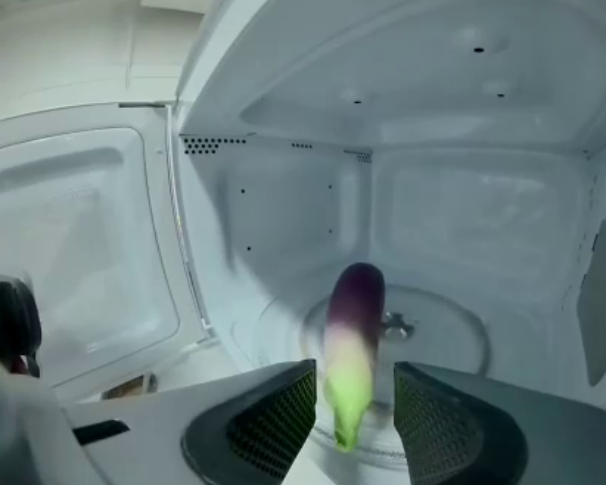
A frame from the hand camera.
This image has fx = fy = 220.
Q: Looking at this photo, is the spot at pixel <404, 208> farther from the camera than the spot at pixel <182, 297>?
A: yes
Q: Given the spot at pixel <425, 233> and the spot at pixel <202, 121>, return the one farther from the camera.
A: the spot at pixel <425, 233>
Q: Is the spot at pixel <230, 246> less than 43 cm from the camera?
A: yes
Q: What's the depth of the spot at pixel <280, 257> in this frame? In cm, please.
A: 28.6 cm
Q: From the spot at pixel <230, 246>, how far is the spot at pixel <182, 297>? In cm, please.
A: 7.3 cm
